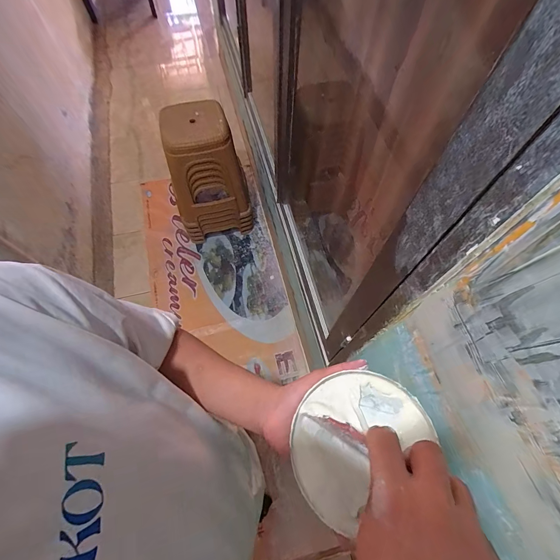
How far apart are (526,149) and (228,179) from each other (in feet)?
4.194

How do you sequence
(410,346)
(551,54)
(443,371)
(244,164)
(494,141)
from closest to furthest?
(551,54) → (494,141) → (443,371) → (410,346) → (244,164)

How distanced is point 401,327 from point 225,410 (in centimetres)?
28.1

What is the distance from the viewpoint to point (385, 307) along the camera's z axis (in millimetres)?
507

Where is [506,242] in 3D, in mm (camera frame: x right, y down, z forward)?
(189, -31, 249)

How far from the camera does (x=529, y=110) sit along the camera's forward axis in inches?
8.71

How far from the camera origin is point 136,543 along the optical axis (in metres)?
0.212

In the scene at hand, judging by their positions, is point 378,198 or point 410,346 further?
point 378,198

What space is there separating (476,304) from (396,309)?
0.557 feet

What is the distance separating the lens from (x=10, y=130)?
1.126m

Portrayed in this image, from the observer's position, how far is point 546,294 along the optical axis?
226 mm

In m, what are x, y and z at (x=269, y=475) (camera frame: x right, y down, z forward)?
(-0.042, 0.768, 1.165)

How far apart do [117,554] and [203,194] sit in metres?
1.723

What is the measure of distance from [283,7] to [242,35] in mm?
781

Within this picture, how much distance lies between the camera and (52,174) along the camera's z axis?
1.330m

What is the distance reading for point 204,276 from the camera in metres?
1.584

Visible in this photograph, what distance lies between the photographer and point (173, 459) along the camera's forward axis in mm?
280

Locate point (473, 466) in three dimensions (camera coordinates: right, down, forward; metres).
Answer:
(0.229, 0.220, 0.350)

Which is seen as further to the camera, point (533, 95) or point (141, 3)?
point (141, 3)

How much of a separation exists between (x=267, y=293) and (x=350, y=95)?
92.7 centimetres

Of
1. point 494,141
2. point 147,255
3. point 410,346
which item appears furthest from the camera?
point 147,255

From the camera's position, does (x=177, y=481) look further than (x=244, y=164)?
No

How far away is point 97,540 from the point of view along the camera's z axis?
0.190 m
